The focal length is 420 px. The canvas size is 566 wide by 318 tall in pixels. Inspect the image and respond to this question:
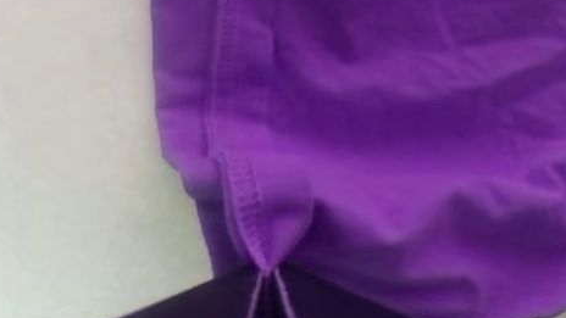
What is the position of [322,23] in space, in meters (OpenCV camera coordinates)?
(0.014, -0.048, 0.143)

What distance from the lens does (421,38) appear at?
0.490 ft

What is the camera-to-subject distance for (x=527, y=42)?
154mm

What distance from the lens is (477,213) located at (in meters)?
0.150

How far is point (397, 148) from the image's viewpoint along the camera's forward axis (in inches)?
5.98

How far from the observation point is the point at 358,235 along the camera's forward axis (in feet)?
0.454

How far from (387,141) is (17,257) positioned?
147 millimetres

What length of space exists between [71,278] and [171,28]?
0.099 m

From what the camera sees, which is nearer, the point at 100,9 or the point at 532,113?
the point at 100,9

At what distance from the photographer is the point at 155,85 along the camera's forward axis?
0.455 ft

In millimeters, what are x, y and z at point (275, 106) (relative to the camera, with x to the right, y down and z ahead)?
(-3, -18, 143)

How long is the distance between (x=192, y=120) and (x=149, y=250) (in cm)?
5.0

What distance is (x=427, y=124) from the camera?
0.498ft

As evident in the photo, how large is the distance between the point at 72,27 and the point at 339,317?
0.432 feet

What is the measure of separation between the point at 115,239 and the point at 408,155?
0.367ft

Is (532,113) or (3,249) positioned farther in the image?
(532,113)

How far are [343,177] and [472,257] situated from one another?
0.065 meters

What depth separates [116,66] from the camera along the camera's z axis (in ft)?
0.449

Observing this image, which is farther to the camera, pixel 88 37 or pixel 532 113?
pixel 532 113

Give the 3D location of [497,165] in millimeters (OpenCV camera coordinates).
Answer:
(88, 2, 157)

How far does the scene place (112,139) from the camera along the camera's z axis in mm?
138
